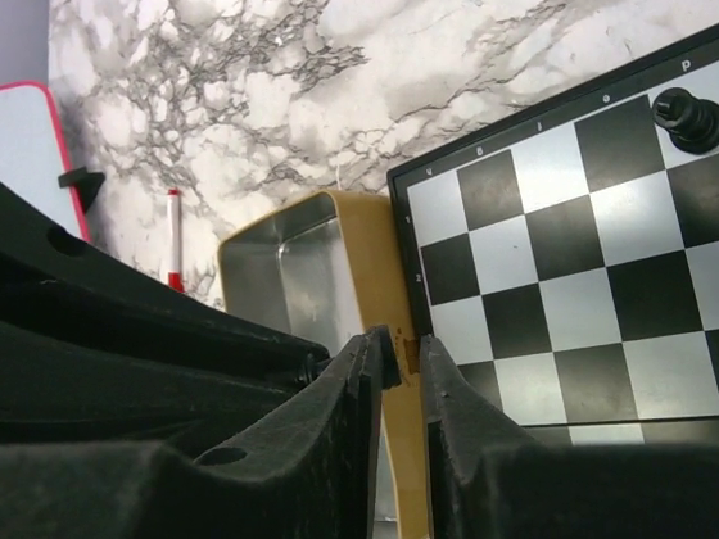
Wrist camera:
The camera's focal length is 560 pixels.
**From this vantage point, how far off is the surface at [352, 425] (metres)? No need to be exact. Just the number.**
0.10

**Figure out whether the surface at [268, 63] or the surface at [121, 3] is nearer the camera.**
surface at [268, 63]

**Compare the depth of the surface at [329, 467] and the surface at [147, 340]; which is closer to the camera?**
surface at [329, 467]

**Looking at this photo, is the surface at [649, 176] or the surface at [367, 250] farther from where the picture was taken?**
surface at [367, 250]

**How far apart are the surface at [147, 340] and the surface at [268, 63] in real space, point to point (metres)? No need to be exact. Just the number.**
0.31

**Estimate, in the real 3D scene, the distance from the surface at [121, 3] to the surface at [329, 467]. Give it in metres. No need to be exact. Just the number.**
0.62

